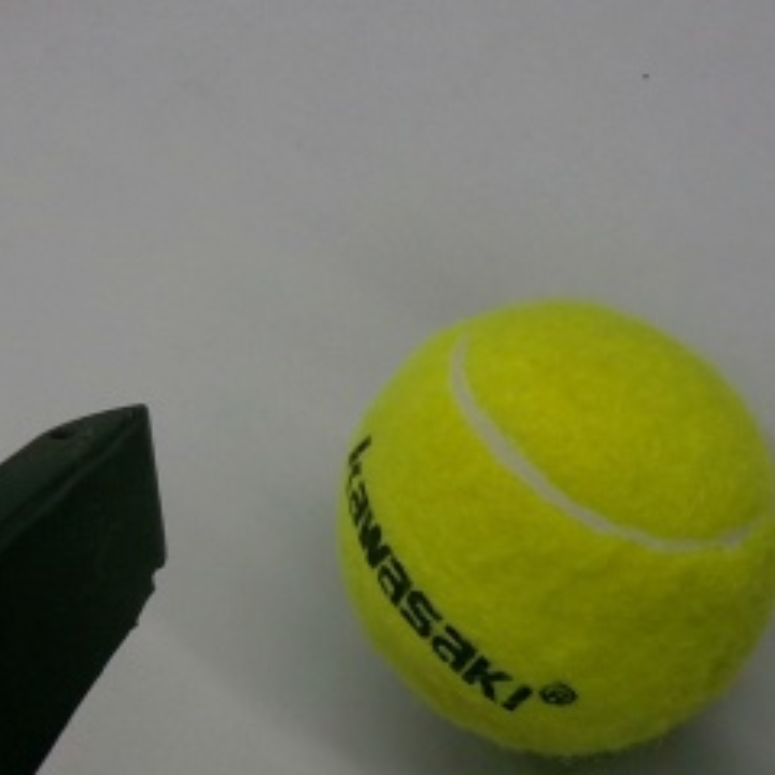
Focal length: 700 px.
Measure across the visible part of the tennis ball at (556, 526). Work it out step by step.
Real size: about 6.2 cm
Edges: (359, 428), (761, 629)
Apparent size = sqrt((761 - 359)^2 + (629 - 428)^2) = 449 px
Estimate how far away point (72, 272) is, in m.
0.188
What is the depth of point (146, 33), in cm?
23.6
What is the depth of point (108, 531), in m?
0.075
